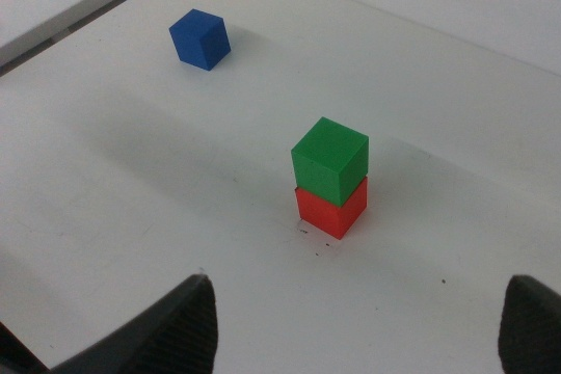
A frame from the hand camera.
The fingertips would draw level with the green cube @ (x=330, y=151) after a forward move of eleven inches.
